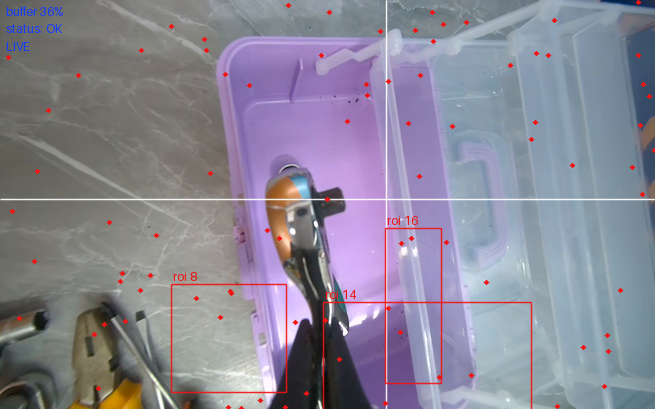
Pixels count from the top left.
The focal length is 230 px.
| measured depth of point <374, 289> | 23 centimeters. |
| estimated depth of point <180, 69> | 20 centimeters. |
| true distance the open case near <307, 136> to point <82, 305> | 22 centimeters. |
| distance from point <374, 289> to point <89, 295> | 24 centimeters. |
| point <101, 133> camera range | 18 centimeters. |
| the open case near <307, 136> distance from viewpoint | 22 centimeters. |
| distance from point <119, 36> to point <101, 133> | 8 centimeters. |
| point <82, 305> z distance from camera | 18 centimeters. |
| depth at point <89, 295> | 18 centimeters. |
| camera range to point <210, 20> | 21 centimeters. |
